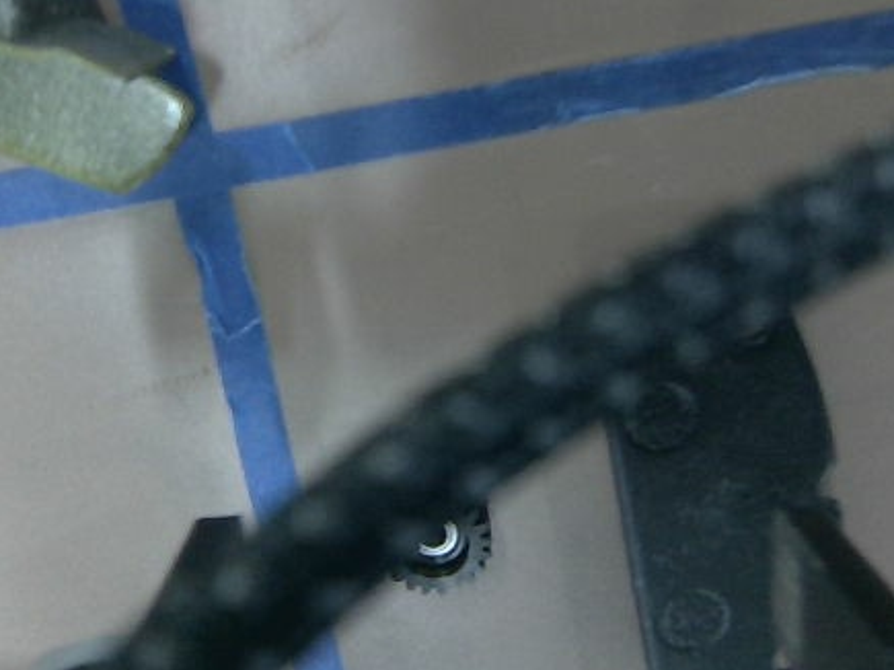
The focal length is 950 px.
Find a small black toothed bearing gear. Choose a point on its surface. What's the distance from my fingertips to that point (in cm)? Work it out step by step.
Where the fingertips would meet: pixel (504, 540), depth ≈ 16.0 cm
Small black toothed bearing gear: pixel (451, 560), depth ≈ 19.0 cm
Forward = object depth − fingertip depth = 19.0 − 16.0 = 3.0 cm
Right of the fingertips ≈ -0.8 cm
Down from the fingertips ≈ 1.5 cm
Distance = √(forward² + right² + down²) = √(3.0² + (-0.8)² + 1.5²) = 3.4 cm
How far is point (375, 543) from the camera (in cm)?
18.0
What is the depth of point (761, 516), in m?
0.181
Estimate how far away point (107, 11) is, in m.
0.161
